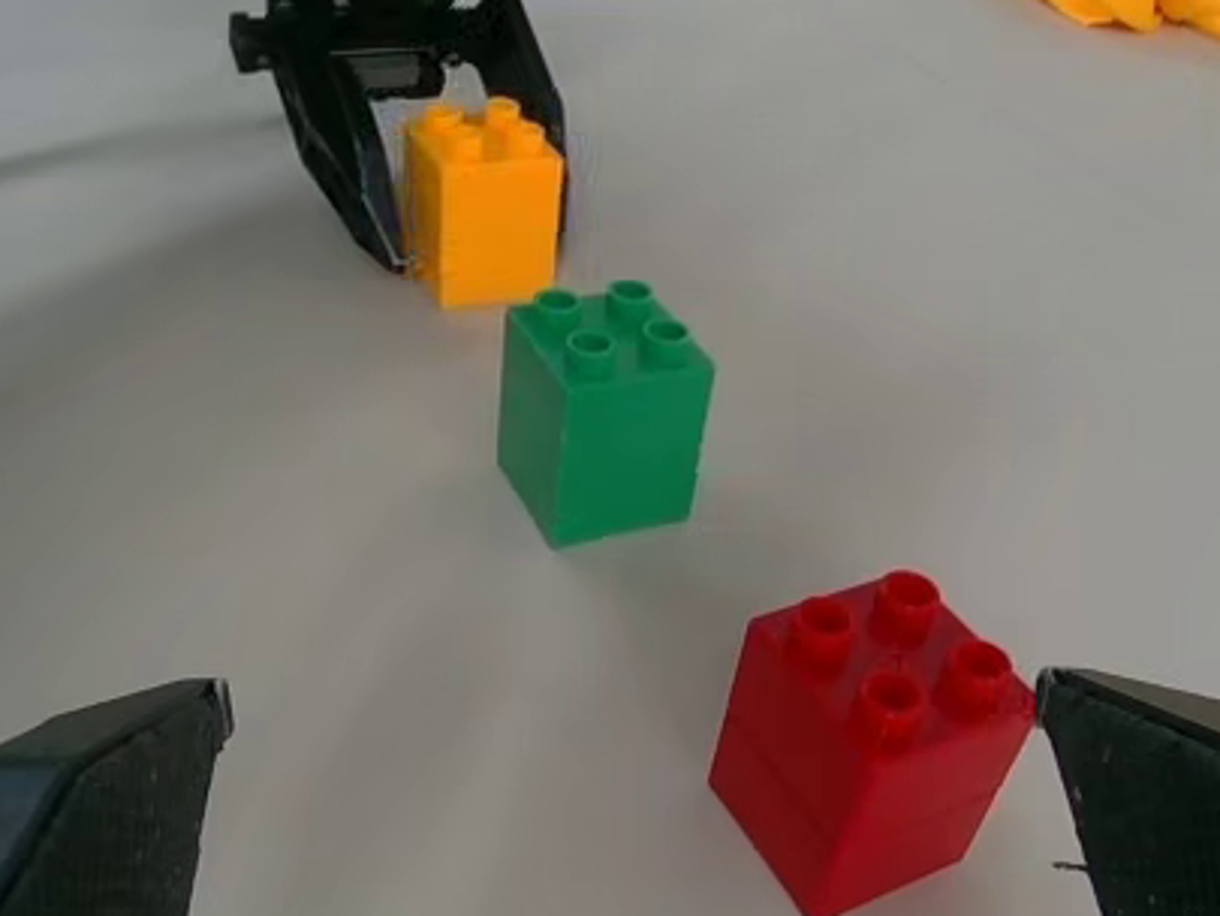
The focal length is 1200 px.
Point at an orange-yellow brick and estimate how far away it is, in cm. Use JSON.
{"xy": [477, 179], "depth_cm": 27.7}
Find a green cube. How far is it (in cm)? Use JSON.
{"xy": [606, 378], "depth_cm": 21.4}
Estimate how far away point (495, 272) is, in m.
0.295
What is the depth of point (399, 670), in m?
0.206
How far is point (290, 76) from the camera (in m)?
0.305
